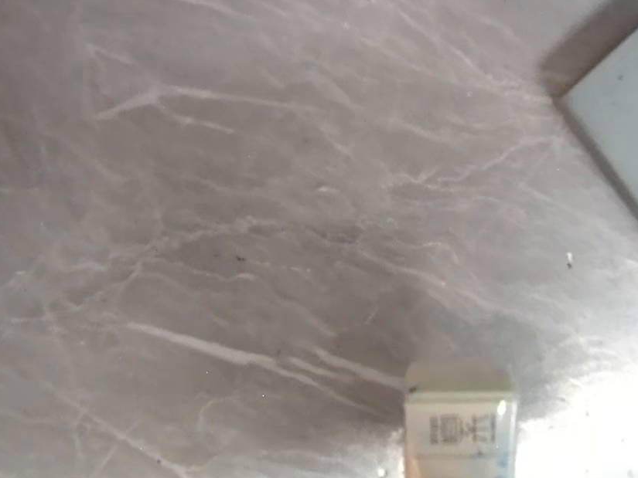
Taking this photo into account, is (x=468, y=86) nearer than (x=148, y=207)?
Yes

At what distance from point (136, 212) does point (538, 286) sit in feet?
0.282

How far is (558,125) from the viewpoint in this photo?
98mm

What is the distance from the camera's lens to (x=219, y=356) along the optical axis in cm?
12.5

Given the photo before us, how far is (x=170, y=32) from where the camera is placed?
0.116 m

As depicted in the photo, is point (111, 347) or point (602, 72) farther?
point (111, 347)

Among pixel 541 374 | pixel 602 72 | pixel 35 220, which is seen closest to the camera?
pixel 602 72

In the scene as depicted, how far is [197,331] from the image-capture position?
0.411 feet

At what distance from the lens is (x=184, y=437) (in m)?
0.130

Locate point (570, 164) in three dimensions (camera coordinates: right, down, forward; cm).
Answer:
(5.2, -1.5, 9.9)

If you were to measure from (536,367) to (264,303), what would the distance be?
0.061 meters

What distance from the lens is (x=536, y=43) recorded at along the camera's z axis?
0.319 ft

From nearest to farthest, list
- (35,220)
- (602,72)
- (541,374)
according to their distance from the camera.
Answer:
(602,72)
(541,374)
(35,220)

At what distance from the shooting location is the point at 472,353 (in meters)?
0.110

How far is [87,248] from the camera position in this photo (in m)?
0.128

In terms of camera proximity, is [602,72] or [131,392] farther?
[131,392]

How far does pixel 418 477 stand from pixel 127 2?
10.0 centimetres

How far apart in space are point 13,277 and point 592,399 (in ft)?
0.423

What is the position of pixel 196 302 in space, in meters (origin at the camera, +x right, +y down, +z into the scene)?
(-0.024, 0.013, 0.124)

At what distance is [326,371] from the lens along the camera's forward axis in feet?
0.391

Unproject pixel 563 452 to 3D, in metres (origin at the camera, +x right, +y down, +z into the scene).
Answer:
(0.056, 0.047, 0.108)

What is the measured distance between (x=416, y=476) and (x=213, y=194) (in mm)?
69

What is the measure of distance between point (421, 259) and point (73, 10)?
0.081 m
